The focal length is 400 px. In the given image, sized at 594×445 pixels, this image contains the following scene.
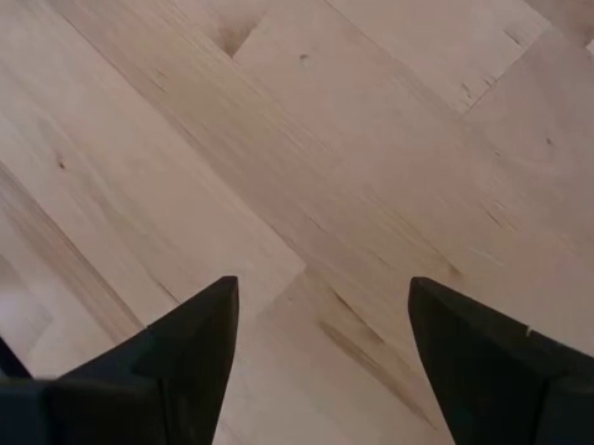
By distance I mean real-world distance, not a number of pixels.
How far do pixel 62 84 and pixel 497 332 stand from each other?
0.26m

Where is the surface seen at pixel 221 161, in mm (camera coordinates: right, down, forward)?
(-39, -31, 207)

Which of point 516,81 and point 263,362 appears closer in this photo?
point 516,81

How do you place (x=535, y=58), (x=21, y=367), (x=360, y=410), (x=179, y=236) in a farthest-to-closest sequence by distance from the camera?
1. (x=21, y=367)
2. (x=179, y=236)
3. (x=360, y=410)
4. (x=535, y=58)

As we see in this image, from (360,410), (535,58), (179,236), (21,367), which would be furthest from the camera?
(21,367)

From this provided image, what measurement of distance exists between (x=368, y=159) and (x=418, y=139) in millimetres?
23

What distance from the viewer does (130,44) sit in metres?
0.22

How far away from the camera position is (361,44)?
181mm

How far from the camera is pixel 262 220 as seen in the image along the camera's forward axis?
20.2cm

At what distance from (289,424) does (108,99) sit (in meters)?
0.20

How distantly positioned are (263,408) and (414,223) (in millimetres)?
123

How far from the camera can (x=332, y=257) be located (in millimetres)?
193

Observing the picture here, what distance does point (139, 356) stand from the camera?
62mm

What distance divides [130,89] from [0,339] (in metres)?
0.19

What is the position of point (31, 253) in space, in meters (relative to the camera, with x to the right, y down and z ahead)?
(-0.169, 0.020, 0.252)

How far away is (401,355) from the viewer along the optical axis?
7.34 inches

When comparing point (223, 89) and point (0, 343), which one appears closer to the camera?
point (223, 89)

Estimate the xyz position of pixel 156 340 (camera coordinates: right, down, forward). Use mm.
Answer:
(-24, 20, 67)

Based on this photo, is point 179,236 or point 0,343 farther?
point 0,343

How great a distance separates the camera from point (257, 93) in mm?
198

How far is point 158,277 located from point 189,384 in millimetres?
169

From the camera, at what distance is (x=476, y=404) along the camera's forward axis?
76mm

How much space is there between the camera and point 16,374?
10.44 inches
